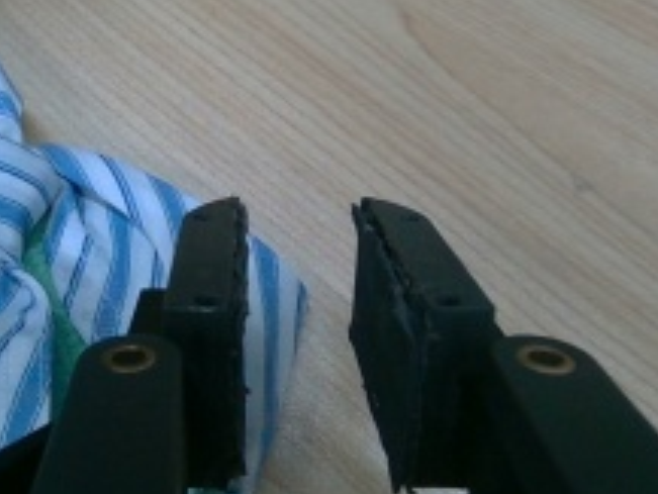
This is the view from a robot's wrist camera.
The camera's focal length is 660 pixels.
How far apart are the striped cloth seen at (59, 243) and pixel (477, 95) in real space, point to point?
~9.8 cm

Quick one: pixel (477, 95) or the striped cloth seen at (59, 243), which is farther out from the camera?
Farther: pixel (477, 95)

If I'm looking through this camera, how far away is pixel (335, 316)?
It's about 13.5 cm away.

